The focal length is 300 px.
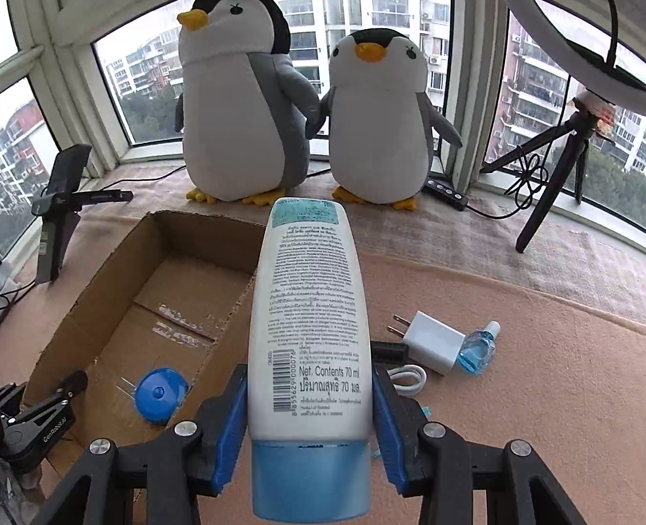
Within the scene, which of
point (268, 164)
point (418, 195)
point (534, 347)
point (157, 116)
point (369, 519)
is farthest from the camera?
point (157, 116)

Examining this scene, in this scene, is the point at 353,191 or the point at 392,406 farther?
the point at 353,191

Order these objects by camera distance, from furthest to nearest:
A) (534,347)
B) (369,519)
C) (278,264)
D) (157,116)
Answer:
(157,116) > (534,347) > (369,519) > (278,264)

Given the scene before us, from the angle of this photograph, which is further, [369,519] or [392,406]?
[369,519]

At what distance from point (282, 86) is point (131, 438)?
38.6cm

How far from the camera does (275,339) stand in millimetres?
100

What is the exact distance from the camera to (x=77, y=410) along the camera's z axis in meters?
0.20

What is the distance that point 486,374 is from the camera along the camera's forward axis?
0.21 metres

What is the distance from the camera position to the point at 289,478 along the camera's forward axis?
0.08 metres

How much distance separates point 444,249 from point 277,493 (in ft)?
0.97

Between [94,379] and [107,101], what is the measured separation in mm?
564

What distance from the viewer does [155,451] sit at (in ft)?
0.19

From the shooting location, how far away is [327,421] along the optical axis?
86mm

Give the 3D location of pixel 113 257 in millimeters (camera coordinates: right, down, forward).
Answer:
(-211, -11, 250)

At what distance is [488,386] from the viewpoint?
0.682 feet

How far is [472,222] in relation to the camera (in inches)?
13.49

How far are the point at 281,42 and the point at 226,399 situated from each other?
357 mm

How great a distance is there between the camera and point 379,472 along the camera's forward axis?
173 millimetres

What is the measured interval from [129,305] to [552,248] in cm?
52.2

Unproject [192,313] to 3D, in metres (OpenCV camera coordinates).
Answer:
(-0.126, 0.048, 0.266)

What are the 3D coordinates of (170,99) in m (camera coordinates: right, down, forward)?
(-0.281, -0.319, 0.454)

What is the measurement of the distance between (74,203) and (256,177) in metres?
0.29

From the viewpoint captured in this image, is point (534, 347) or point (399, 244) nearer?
point (534, 347)
